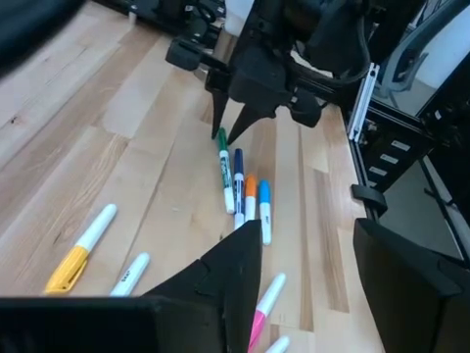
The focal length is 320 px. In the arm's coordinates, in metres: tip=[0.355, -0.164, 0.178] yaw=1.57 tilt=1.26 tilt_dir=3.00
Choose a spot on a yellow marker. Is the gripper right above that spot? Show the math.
Yellow marker: pixel (66, 276)
Spot straight below the gripper: below the picture
Gap right in the picture ≈ -0.110 m
Gap up in the picture ≈ 0.061 m
Picture right, in the arm's axes = (cos(yaw), sin(yaw)) = (cos(1.57), sin(1.57)) = (0.001, 1.000)
Picture up, in the arm's axes = (-sin(yaw), cos(yaw)) = (-1.000, 0.001)
Move = gap right × picture right + gap up × picture up = -0.110 × (0.001, 1.000) + 0.061 × (-1.000, 0.001) = (-0.061, -0.110) m
New position = tip + move = (0.355, -0.164) + (-0.061, -0.110) = (0.294, -0.274) m
Distance to move = √((-0.061)² + (-0.110)²) = 0.126 m
Lined up (within 0.02 m)? 0.126 ≥ 0.02, so no
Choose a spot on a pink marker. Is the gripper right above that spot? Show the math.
Pink marker: pixel (265, 304)
Spot straight below the gripper: below the picture
Gap right in the picture ≈ 0.047 m
Gap up in the picture ≈ 0.074 m
Picture right, in the arm's axes = (cos(yaw), sin(yaw)) = (cos(1.57), sin(1.57)) = (0.001, 1.000)
Picture up, in the arm's axes = (-sin(yaw), cos(yaw)) = (-1.000, 0.001)
Move = gap right × picture right + gap up × picture up = 0.047 × (0.001, 1.000) + 0.074 × (-1.000, 0.001) = (-0.074, 0.047) m
New position = tip + move = (0.355, -0.164) + (-0.074, 0.047) = (0.281, -0.117) m
Distance to move = √((-0.074)² + 0.047²) = 0.088 m
Lined up (within 0.02 m)? 0.088 ≥ 0.02, so no
